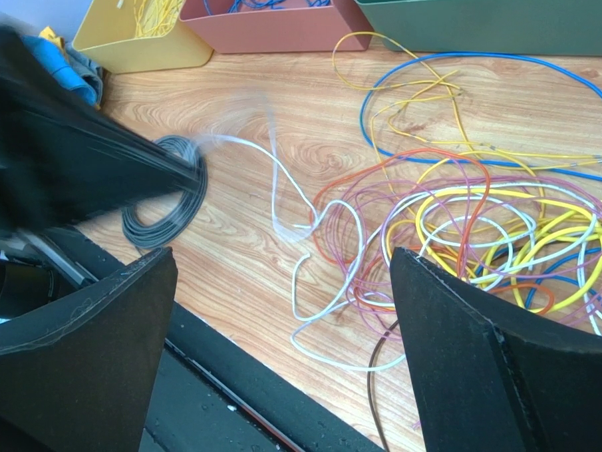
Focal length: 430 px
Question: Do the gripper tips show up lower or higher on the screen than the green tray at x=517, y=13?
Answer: Lower

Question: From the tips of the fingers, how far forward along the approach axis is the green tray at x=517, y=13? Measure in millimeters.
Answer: Around 168 millimeters

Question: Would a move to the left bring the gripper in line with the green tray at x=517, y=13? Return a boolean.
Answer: False

